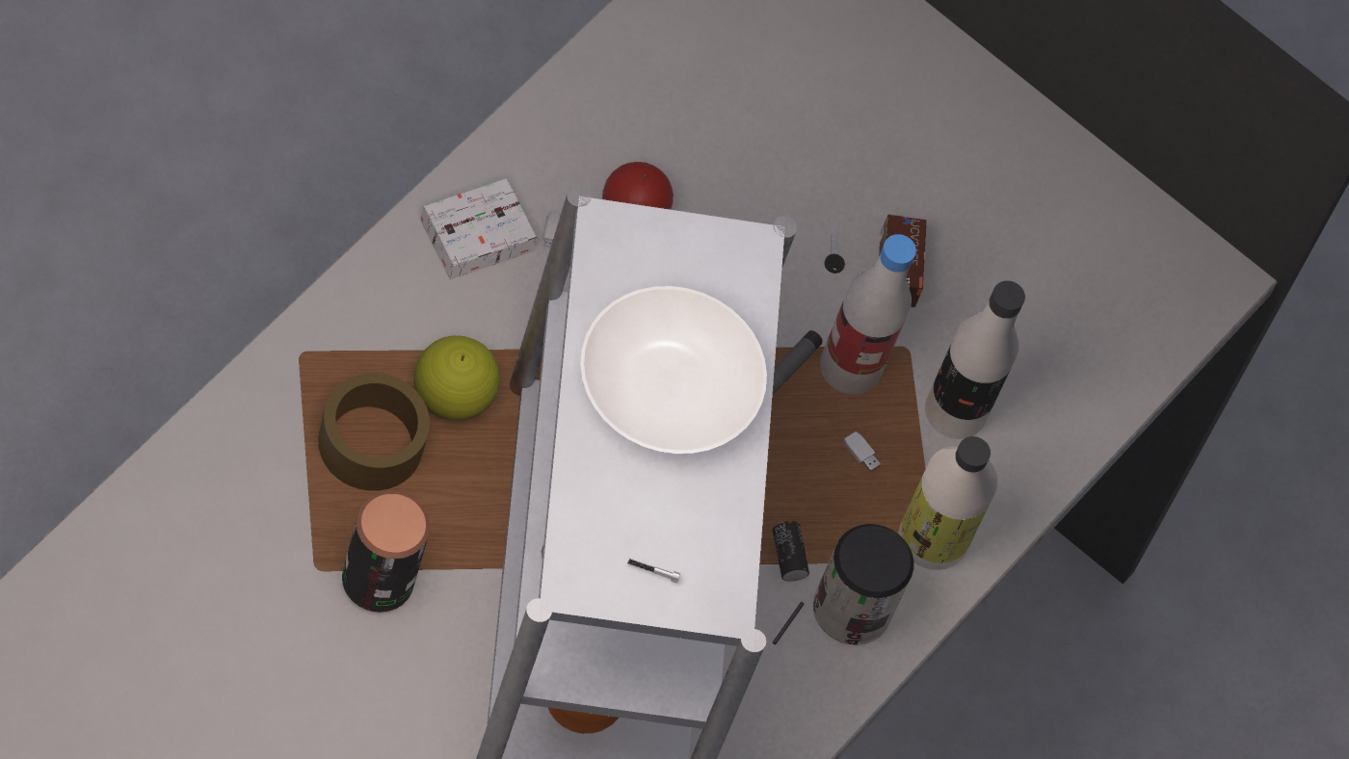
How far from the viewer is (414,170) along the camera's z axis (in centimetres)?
605.2

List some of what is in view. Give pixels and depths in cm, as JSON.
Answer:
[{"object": "battery", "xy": [790, 551], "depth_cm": 512.5}, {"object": "plug", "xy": [550, 227], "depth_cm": 526.1}]

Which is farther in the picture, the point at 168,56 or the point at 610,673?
the point at 168,56

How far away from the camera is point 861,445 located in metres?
5.209

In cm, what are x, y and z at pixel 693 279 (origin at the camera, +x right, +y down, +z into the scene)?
(1.6, -8.7, 485.1)

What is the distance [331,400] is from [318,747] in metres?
0.329

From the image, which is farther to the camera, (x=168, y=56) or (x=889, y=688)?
(x=168, y=56)

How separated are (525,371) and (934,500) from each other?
398mm

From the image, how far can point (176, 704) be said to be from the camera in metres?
4.981

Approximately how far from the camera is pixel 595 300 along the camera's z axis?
15.832 feet

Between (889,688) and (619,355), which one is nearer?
(619,355)

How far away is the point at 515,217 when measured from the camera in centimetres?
523.7

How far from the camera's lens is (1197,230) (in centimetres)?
538.9

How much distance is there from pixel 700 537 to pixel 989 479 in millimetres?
419

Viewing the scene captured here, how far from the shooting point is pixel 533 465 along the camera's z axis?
493.7cm

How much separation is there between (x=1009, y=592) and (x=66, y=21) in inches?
47.18

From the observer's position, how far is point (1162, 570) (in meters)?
5.976

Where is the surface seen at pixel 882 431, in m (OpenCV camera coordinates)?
(0.195, 0.049, 5.228)
